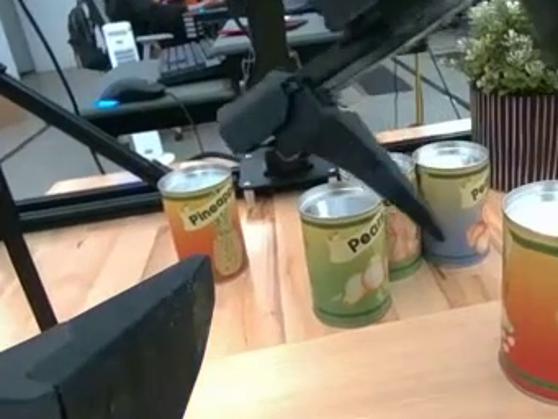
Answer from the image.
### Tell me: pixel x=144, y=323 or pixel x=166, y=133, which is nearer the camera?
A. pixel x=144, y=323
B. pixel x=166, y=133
A.

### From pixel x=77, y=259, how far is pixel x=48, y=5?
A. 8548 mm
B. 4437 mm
B.

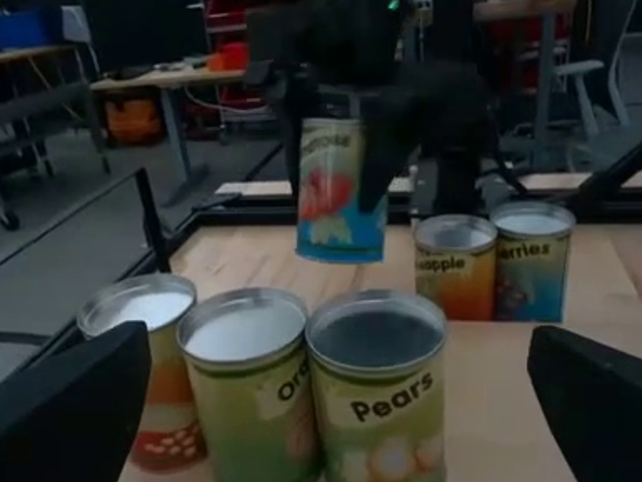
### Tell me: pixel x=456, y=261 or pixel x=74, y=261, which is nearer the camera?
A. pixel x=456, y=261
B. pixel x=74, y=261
A.

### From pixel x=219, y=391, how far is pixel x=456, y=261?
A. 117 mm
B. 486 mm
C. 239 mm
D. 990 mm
C.

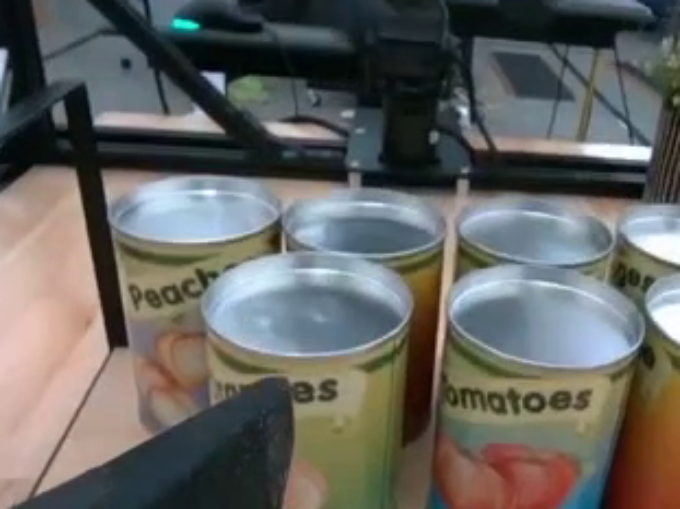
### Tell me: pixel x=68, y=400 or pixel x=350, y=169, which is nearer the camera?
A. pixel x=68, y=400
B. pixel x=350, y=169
A.

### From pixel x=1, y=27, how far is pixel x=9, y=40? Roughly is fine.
12 mm

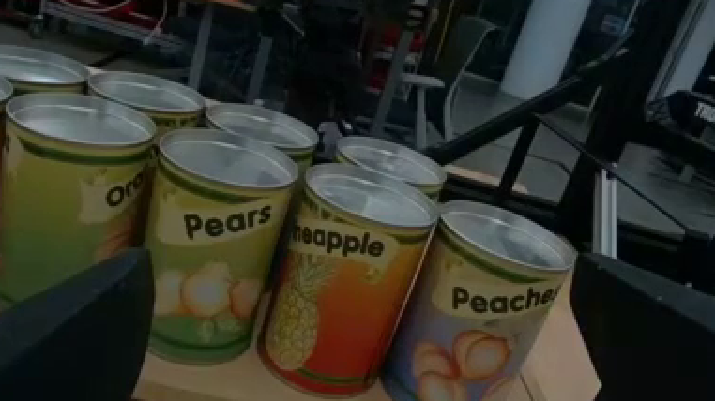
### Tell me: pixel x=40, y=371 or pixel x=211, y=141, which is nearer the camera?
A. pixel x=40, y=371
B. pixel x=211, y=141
A.

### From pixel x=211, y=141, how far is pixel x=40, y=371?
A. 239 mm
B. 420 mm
A.

